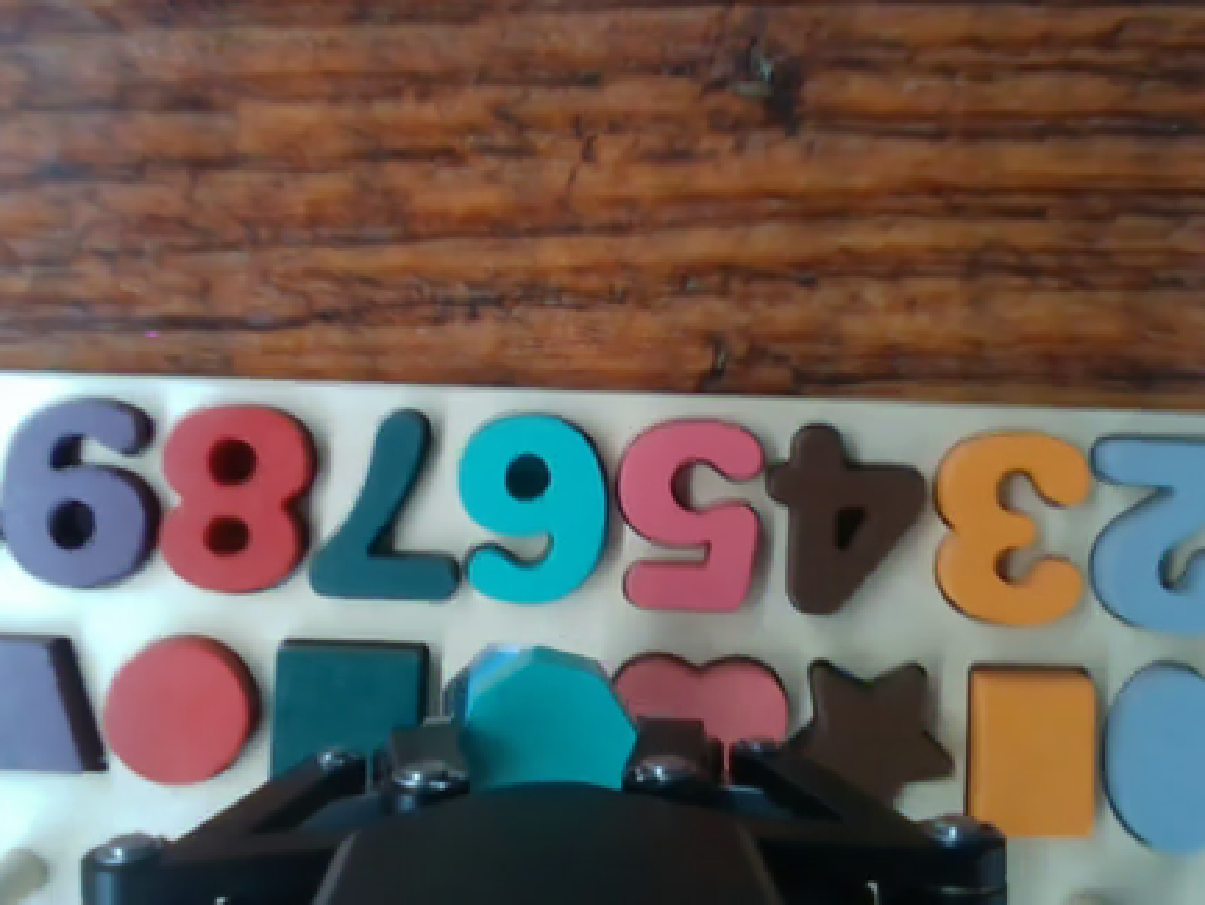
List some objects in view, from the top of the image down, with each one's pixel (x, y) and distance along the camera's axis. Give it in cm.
1. colorful number block: [655, 466], 30.7 cm
2. brown star block: [844, 516], 30.7 cm
3. colorful number block: [68, 522], 31.3 cm
4. red circle block: [249, 536], 31.4 cm
5. colorful number block: [360, 561], 30.8 cm
6. colorful number block: [969, 563], 30.6 cm
7. dark green square block: [326, 694], 30.7 cm
8. pink heart block: [733, 697], 30.7 cm
9. red circle block: [185, 708], 30.9 cm
10. brown star block: [875, 736], 30.7 cm
11. orange square block: [1033, 769], 30.5 cm

